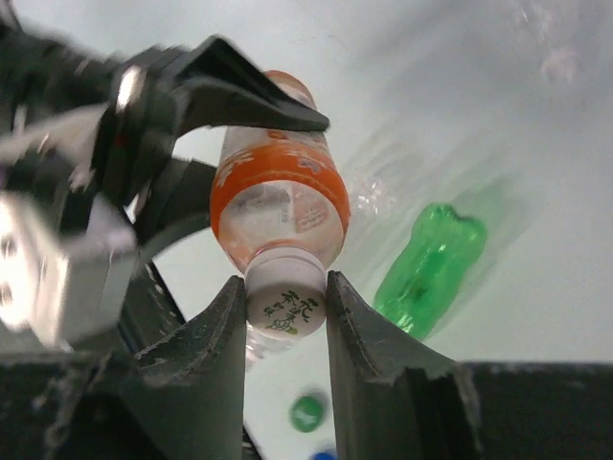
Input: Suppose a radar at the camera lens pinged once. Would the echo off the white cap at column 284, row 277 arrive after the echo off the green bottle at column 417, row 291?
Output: No
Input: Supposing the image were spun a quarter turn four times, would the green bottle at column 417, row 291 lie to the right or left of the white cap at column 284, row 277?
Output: Right
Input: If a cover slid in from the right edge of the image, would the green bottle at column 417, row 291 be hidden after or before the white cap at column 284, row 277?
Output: Before
